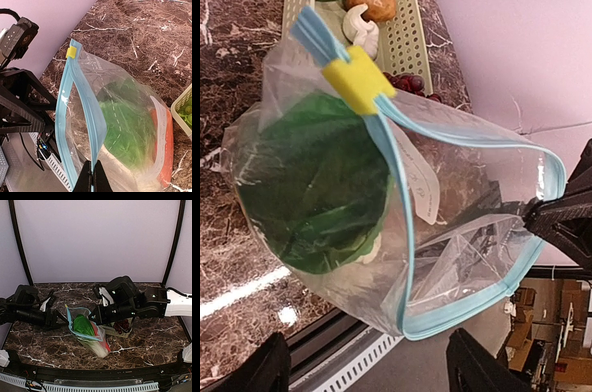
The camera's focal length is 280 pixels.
Prompt: nearest to the jaws — the white bulb near x=362, y=33 or the yellow slider near x=354, y=77?
Options: the white bulb | the yellow slider
Response: the yellow slider

